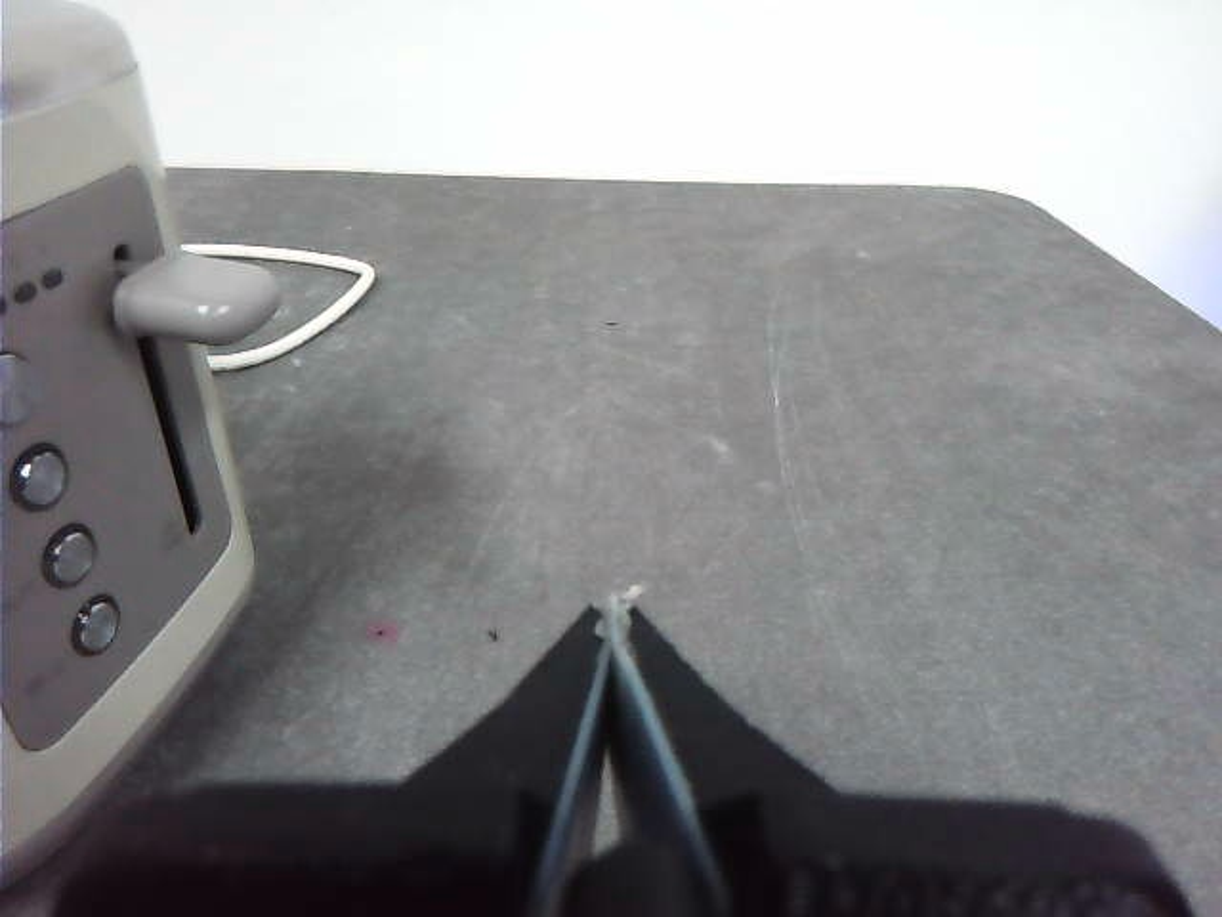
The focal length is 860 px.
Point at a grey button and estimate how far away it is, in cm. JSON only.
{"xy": [69, 554], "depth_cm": 18.8}
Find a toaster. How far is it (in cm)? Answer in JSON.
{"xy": [125, 539], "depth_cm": 20.5}
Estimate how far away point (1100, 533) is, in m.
0.35
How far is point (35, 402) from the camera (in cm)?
17.3
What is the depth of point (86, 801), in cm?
20.6
